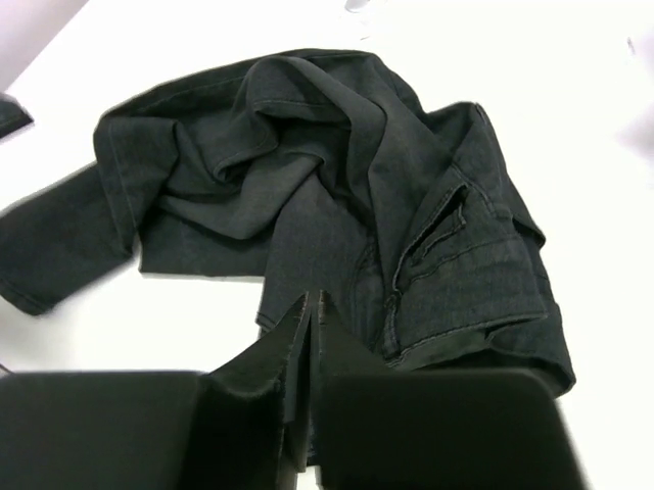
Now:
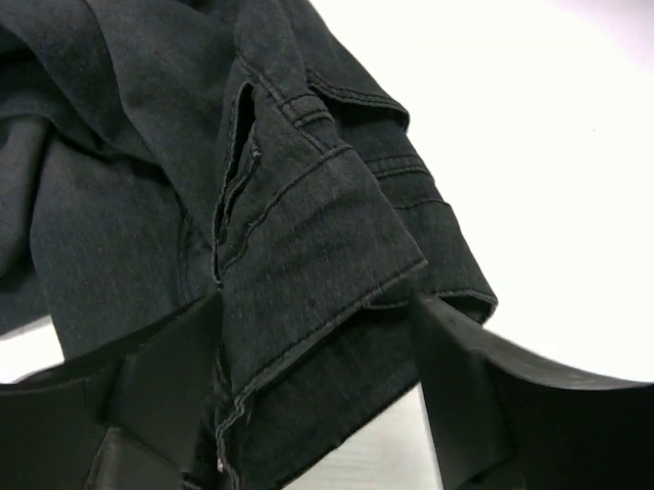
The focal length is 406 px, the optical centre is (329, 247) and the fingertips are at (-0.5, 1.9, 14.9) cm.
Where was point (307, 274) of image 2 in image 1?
[474, 295]
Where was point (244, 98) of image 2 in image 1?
[457, 191]
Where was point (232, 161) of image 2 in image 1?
[432, 223]
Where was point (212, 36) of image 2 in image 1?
[435, 149]
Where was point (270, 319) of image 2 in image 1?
[441, 312]
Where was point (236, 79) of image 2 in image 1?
[453, 179]
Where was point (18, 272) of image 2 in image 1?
[250, 241]
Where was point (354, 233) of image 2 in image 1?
[510, 283]
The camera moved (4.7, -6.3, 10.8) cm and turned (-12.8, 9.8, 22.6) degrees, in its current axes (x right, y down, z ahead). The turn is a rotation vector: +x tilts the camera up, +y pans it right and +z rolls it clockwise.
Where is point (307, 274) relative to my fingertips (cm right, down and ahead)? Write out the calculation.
In image 1: (474, 295)
Lens distortion: small
Without the rotation = (474, 295) rotated by (12.8, -9.8, -22.6) degrees = (392, 162)
Disparity in y = 162 - 274 = -112 px
Pixels from centre = 162 - 247 = -85 px
Depth = (focal length * move down - pixels from centre * move ahead) / disparity = (406 * (-6.3) - (-85) * 10.8) / (-112) = (-2557.8 - (-918)) / (-112) = -1639.8 / (-112) = 14.6 cm
Right of the camera = (x - centre x) * depth / focal length = (307 - 329) * 14.6 / 406 = -0.8 cm
Down from the camera = (y - centre y) * depth / focal length = (274 - 247) * 14.6 / 406 = 1.0 cm
Offset = (right, down, depth) - fingertips = (-0.8, 1.0, 14.6) - (-0.5, 1.9, 14.9) = (-0.3, -0.9, -0.3) cm
If I closed now, would that point be between the fingertips? maybe
